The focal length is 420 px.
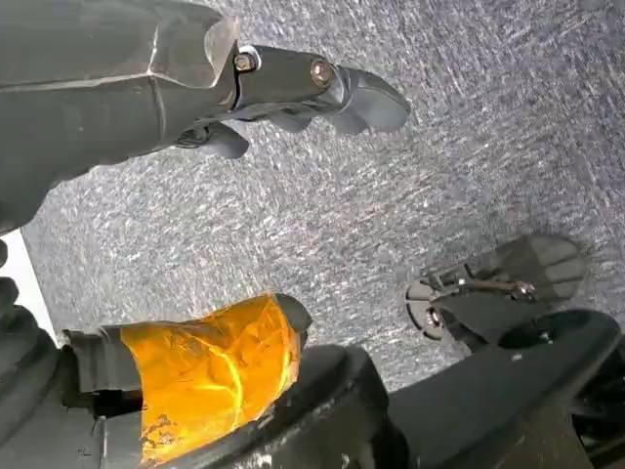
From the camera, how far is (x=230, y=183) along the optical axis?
2.532 feet

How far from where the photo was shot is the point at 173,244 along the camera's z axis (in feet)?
2.825

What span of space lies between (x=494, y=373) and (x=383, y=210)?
46.4 centimetres

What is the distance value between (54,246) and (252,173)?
68.3 centimetres

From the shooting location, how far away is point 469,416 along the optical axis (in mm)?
151

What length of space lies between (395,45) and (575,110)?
252 millimetres

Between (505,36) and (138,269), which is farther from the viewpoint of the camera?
(138,269)

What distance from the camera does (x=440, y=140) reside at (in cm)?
58.7

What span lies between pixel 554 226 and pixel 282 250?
41.1 centimetres

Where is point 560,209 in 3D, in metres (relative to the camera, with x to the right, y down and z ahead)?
(0.308, -0.031, 0.527)

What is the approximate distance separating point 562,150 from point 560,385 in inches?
17.86

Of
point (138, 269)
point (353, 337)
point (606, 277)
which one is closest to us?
point (606, 277)

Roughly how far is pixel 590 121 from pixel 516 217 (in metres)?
0.139

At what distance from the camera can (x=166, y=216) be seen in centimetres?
86.4

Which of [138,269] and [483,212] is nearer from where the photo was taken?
[483,212]

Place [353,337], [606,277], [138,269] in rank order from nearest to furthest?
1. [606,277]
2. [353,337]
3. [138,269]

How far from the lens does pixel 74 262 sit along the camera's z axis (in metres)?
1.044

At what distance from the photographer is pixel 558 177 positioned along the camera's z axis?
0.525 meters

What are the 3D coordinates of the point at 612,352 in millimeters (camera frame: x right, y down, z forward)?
(130, 51, 182)

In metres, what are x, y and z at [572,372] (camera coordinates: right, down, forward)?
(0.099, 0.053, 0.160)

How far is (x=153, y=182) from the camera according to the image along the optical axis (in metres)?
0.872

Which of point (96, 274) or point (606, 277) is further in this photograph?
point (96, 274)

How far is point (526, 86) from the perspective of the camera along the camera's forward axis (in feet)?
1.736
